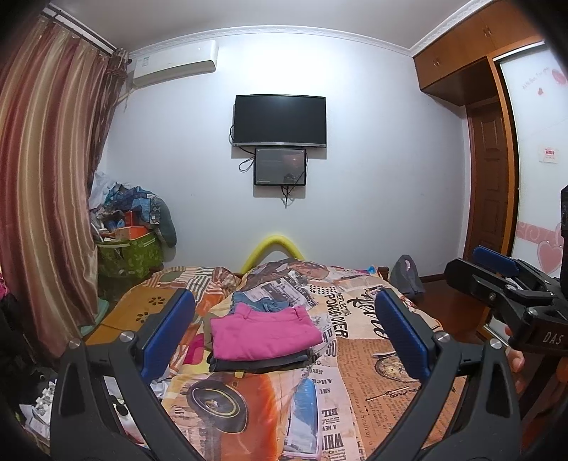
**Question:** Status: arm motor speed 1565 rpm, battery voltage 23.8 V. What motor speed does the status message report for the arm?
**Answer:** The arm motor speed is reported as 1565 rpm.

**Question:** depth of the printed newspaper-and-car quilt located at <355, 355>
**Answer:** About 0.48 m.

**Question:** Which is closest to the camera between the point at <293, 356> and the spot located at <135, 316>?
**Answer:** The point at <293, 356>.

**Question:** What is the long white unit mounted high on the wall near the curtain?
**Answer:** It is an air conditioner.

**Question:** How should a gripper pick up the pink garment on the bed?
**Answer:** Pinch the fabric gently and lift it slowly so that it doesn't drag the clothes beneath it along.

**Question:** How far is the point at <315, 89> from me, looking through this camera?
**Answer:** About 1.55 m.

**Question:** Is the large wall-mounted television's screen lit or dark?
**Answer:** Dark

